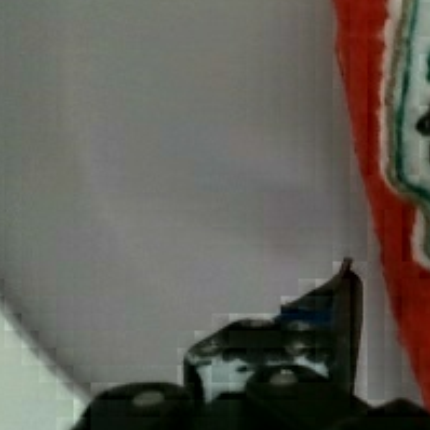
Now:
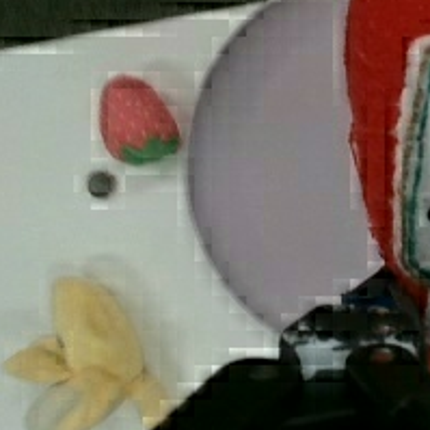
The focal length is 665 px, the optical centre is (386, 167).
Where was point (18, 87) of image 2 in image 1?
out of view
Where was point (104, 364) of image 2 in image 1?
out of view
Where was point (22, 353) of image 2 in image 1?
out of view
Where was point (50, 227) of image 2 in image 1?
out of view
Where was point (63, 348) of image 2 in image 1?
out of view
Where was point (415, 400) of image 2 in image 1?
on the gripper
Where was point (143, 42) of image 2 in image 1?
out of view
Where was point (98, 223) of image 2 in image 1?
out of view
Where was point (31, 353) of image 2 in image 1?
out of view
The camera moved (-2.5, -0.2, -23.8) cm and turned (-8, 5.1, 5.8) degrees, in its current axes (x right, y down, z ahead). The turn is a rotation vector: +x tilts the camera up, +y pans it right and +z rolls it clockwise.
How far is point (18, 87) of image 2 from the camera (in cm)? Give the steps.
Same point in image 1: out of view, so can't triangulate
Depth by eye ≈ 39.8 cm
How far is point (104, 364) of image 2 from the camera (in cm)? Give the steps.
Same point in image 1: out of view, so can't triangulate
Depth by eye ≈ 41.0 cm
